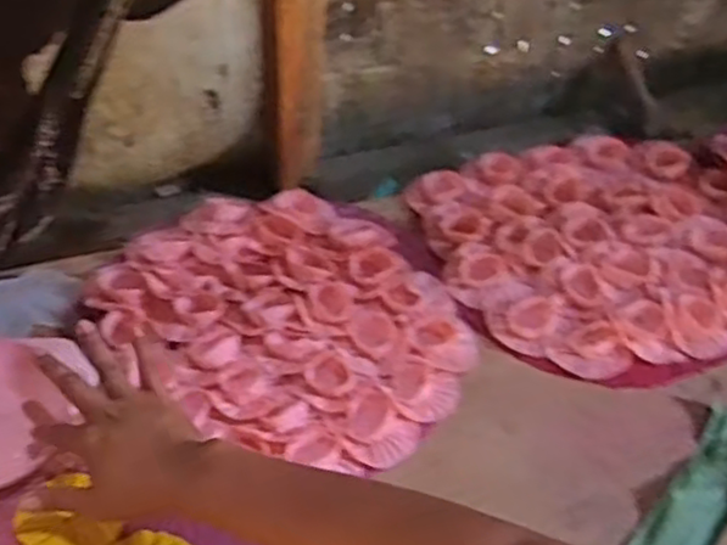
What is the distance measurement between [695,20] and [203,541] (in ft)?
2.865

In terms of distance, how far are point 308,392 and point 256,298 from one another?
112 mm

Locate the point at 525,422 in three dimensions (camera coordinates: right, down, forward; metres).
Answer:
(0.134, 0.129, 0.683)

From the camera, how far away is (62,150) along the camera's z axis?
0.706 meters

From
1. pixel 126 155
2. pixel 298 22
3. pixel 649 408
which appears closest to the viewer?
pixel 649 408

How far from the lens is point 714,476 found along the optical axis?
66.2 cm

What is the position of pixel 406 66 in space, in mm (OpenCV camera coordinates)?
(44, -230, 996)

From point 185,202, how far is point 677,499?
2.015 feet

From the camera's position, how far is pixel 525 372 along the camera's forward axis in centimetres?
71.6

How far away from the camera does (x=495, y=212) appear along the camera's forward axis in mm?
846

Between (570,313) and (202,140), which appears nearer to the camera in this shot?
(570,313)

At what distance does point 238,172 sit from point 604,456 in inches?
20.35

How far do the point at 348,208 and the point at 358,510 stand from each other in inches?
17.48

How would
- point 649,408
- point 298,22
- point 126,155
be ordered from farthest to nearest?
point 126,155
point 298,22
point 649,408

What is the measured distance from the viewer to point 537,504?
0.640 m

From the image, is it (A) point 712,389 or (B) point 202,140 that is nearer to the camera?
(A) point 712,389

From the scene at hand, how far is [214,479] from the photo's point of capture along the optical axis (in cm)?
48.1

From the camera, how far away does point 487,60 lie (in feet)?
3.357

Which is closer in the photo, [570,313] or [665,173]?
[570,313]

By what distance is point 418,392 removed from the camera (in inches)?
27.12

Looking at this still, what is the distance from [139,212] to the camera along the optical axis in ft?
3.066

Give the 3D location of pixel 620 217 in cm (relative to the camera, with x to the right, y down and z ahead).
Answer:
(25.2, -4.8, 85.0)

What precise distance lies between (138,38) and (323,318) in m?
0.324
